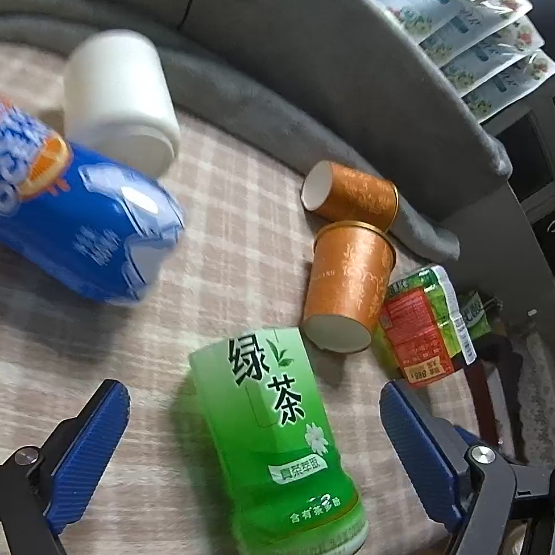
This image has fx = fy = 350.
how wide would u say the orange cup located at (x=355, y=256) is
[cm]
5.7

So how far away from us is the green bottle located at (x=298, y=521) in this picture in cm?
12.1

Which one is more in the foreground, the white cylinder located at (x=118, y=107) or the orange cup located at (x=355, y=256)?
white cylinder

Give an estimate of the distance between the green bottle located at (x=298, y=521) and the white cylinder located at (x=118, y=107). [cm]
21.4

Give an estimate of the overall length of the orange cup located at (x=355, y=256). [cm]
10.3

